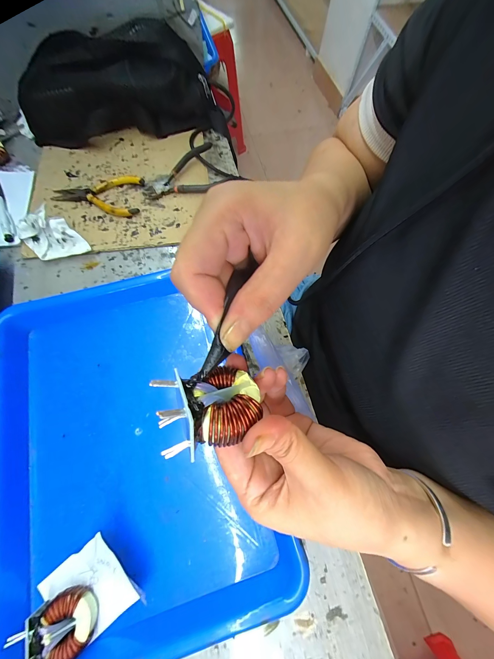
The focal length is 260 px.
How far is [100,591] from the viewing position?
21.8 cm

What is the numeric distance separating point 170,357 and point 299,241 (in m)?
0.215

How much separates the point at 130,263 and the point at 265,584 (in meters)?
0.367

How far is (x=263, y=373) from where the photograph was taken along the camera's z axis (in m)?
0.146

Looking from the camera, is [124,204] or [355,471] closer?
[355,471]

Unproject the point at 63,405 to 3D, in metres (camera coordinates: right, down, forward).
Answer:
(-0.195, 0.081, 0.272)

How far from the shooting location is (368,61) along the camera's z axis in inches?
48.17

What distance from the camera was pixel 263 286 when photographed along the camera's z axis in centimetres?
12.7

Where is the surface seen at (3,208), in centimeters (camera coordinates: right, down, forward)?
(-33.8, -16.8, 35.5)

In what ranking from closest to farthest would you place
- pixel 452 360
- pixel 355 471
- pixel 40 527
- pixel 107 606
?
pixel 355 471 < pixel 452 360 < pixel 107 606 < pixel 40 527

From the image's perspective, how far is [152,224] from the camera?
1.176 ft

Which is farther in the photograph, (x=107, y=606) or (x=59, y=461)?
(x=59, y=461)

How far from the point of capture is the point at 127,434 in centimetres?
26.3

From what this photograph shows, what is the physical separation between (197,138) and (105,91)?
0.456 ft

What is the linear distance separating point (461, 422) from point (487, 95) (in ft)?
0.617

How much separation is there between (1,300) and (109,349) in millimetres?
158

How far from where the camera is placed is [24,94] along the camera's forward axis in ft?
1.206

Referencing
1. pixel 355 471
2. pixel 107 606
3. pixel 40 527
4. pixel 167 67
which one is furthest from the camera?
pixel 167 67

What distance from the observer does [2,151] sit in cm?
39.4

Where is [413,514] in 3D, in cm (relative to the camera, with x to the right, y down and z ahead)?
(9.6, 10.6, 14.7)

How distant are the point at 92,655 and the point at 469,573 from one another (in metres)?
0.275

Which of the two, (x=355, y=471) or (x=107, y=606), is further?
(x=107, y=606)

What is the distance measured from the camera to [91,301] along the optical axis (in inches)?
11.63
